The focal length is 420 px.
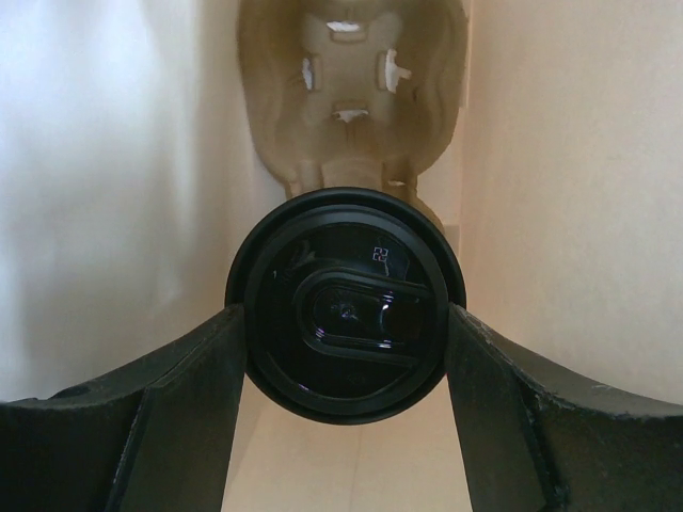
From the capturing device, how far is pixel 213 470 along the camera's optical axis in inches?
4.19

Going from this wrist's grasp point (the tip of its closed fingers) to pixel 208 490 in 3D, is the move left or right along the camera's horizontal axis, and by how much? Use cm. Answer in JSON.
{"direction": "left", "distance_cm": 3.4}

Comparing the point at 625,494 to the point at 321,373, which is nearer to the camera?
the point at 625,494

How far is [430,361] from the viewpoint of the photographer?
14.6cm

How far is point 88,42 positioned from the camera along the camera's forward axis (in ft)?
0.63

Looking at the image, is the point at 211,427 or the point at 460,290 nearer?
the point at 211,427

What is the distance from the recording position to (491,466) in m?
0.10

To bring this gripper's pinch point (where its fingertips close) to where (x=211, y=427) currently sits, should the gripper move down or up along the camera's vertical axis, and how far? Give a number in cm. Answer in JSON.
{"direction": "down", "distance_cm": 2.3}

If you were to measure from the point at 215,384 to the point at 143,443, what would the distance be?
0.119 feet

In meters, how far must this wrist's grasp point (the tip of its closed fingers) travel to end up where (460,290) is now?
0.04

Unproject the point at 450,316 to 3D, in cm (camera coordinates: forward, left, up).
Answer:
(13.5, -3.2, -1.7)

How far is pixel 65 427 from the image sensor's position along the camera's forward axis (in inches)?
2.02

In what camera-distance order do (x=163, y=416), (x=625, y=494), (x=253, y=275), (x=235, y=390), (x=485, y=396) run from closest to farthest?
1. (x=625, y=494)
2. (x=163, y=416)
3. (x=485, y=396)
4. (x=235, y=390)
5. (x=253, y=275)

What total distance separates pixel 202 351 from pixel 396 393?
0.07 meters

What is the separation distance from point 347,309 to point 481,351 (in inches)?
2.19

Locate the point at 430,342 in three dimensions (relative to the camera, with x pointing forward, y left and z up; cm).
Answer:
(14.6, -2.8, -2.8)

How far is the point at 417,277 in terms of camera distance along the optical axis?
0.15 m

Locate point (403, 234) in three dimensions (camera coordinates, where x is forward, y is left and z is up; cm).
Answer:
(14.7, -1.9, 1.0)

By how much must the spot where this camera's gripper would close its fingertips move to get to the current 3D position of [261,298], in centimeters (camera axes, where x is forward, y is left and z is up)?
(-0.5, 2.9, 0.6)

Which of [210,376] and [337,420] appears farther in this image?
[337,420]

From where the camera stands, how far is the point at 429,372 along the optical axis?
14.5cm

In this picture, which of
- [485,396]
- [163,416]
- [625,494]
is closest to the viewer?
[625,494]

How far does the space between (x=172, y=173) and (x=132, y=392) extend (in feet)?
0.62

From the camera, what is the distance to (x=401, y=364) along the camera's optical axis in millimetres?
146

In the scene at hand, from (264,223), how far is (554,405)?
110mm

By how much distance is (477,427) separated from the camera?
0.348 feet
